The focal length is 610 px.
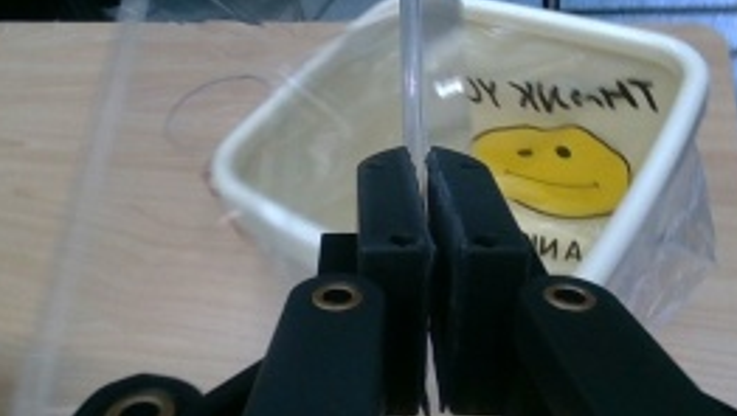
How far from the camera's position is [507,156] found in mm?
367

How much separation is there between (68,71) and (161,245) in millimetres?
290

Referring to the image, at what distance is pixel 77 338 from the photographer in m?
0.396

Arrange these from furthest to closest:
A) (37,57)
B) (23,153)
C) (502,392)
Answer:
(37,57) > (23,153) > (502,392)

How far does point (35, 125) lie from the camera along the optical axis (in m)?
0.557

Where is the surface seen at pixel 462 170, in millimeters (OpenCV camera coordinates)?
(16, -6, 103)

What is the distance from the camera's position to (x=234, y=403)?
0.066m

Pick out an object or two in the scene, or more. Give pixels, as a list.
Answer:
- clear plastic lid (226, 119)
- white square tub (662, 133)

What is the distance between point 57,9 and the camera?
1.545m

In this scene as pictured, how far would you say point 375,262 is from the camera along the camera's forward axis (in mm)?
80

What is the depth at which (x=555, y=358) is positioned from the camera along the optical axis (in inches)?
2.54

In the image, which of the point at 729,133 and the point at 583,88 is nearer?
the point at 583,88

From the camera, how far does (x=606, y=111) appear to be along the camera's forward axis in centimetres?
32.5

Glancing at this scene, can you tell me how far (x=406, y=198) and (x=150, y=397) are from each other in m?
0.047

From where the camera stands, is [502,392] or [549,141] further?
[549,141]

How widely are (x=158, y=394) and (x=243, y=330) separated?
33.1 cm

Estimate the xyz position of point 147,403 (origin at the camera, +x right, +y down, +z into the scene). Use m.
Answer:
(-0.022, 0.019, 0.061)

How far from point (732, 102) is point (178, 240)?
15.47 inches
